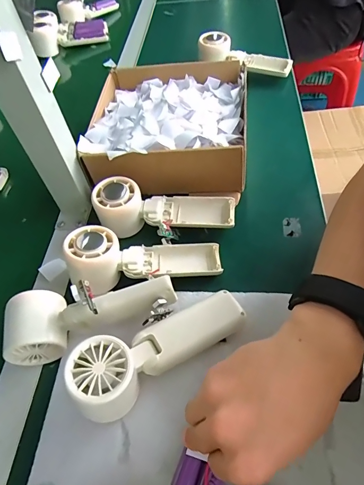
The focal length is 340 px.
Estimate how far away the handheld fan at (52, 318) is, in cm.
32.9
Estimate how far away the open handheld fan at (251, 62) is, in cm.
58.8
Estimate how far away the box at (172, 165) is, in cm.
48.0
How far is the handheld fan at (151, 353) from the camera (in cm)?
30.6
